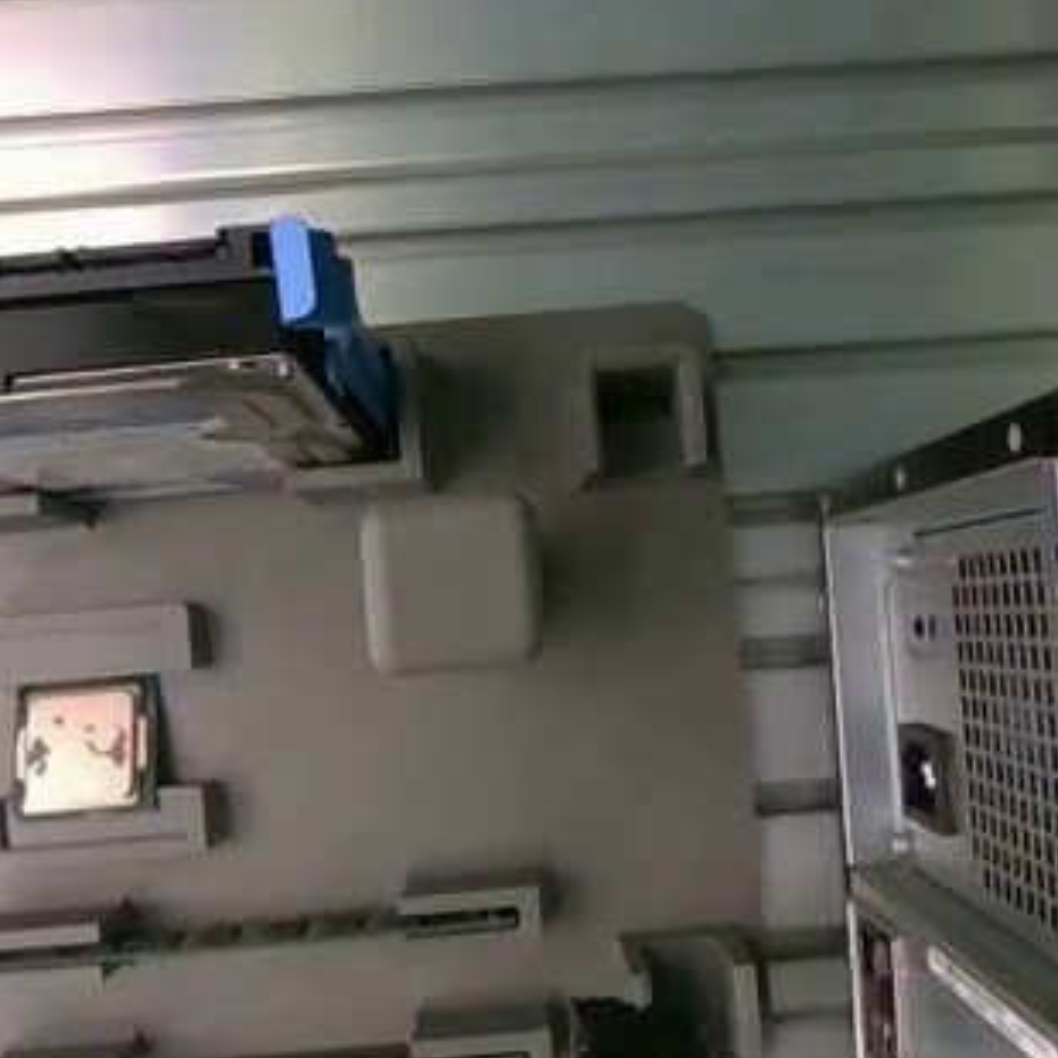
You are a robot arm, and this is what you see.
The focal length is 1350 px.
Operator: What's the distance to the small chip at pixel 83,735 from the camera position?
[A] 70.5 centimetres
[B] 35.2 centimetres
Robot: [B] 35.2 centimetres
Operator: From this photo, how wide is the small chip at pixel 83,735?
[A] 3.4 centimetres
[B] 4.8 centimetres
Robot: [A] 3.4 centimetres
